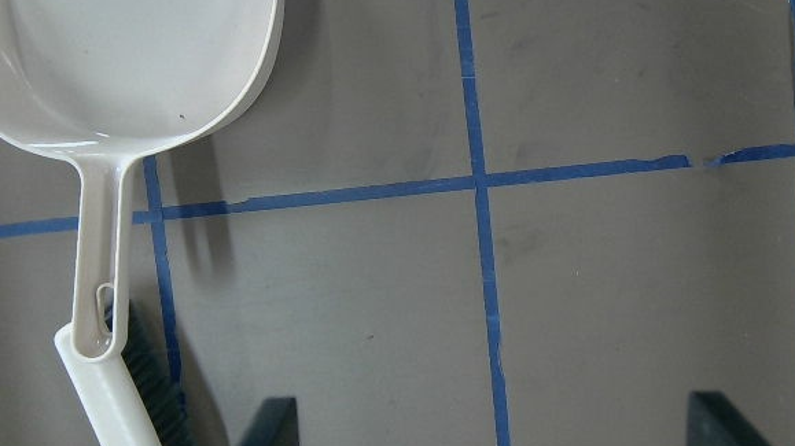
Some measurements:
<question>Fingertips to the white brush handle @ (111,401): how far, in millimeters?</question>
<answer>372</answer>
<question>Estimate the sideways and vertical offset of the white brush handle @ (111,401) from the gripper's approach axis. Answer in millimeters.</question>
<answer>left 238, down 118</answer>
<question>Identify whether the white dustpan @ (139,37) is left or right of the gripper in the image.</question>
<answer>left</answer>
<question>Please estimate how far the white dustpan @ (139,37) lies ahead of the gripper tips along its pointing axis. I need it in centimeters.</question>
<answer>31.8</answer>
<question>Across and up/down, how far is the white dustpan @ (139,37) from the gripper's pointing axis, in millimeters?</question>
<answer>left 235, up 132</answer>
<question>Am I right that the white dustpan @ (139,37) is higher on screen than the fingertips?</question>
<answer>yes</answer>
